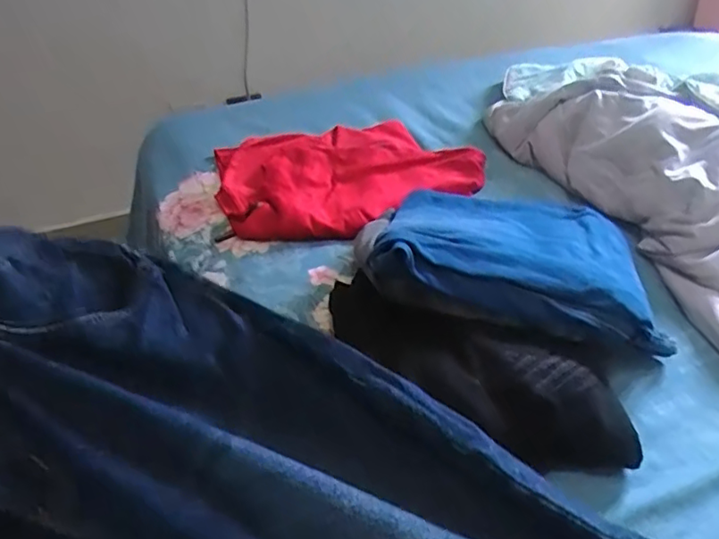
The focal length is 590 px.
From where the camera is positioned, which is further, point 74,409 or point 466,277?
point 466,277

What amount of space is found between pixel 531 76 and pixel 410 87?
32.1cm

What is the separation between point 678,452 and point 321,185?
20.52 inches

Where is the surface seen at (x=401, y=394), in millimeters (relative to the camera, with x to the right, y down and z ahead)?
(30, 88, 420)

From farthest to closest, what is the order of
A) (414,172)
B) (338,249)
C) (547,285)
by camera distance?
(414,172) → (338,249) → (547,285)

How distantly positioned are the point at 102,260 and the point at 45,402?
12.9 cm

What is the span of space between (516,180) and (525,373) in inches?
17.77

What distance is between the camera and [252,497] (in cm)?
37.1

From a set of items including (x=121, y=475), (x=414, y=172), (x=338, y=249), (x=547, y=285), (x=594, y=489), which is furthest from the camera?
(x=414, y=172)

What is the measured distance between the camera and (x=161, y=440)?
15.04 inches

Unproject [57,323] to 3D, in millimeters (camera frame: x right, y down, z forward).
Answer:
(-212, 38, 422)

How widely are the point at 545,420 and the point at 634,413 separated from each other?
0.118 m

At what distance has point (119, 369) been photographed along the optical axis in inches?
16.52

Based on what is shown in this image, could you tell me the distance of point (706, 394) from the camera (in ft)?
1.803

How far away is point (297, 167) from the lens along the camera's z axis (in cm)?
81.2

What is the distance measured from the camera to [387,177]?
32.62 inches

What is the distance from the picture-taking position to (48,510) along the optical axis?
0.378 m

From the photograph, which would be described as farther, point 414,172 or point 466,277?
point 414,172

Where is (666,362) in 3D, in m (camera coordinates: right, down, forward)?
(0.302, 0.092, 0.579)

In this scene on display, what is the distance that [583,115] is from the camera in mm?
832

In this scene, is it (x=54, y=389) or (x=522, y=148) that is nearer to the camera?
(x=54, y=389)

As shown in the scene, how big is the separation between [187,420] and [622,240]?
485 mm

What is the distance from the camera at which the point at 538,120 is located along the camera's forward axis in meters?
0.873
